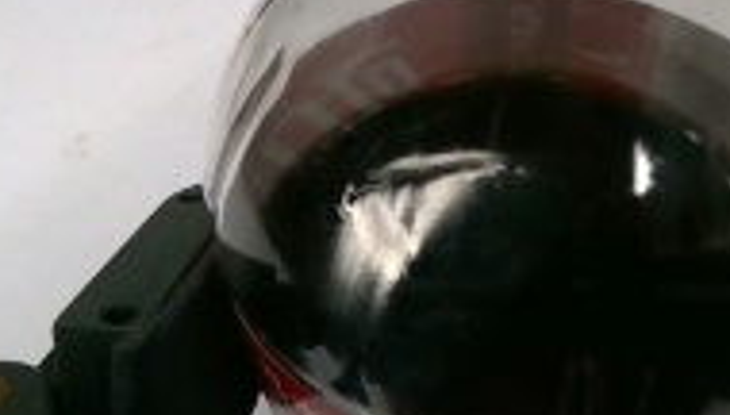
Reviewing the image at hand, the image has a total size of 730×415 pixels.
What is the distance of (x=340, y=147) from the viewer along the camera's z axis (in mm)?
72

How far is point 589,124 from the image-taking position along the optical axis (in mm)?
64

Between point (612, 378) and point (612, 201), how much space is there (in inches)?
0.56

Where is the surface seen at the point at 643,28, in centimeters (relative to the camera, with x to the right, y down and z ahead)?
(2.2, -1.4, 6.4)

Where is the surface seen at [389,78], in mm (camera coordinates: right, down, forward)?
(2, -11, 70)

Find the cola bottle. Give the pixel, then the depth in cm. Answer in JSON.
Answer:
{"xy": [555, 320], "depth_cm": 6.5}

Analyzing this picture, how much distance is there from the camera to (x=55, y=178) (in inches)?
10.03

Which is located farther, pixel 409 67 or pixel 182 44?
pixel 182 44

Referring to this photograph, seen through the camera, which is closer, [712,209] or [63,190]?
[712,209]

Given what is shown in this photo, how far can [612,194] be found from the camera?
0.064m

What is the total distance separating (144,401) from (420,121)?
0.116 ft

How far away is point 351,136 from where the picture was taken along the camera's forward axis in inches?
2.80

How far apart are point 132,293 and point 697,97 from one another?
2.15 inches

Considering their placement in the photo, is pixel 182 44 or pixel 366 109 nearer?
pixel 366 109

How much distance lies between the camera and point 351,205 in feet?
0.231

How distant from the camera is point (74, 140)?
26.3 centimetres

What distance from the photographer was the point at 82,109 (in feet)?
0.891

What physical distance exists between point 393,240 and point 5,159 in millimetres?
220
